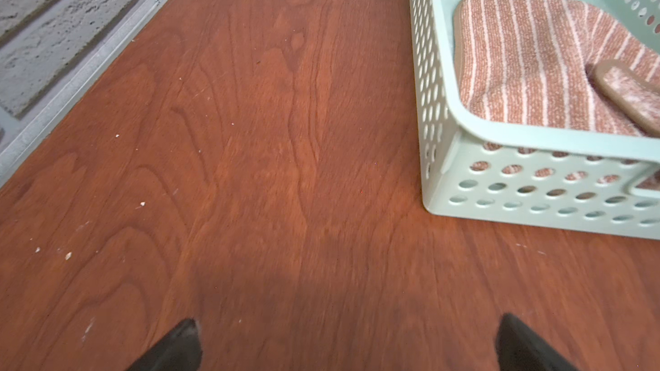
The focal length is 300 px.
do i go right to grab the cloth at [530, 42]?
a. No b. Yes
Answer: b
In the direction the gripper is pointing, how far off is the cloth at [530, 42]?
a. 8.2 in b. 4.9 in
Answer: a
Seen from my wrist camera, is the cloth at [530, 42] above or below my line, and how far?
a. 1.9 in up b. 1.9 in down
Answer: a
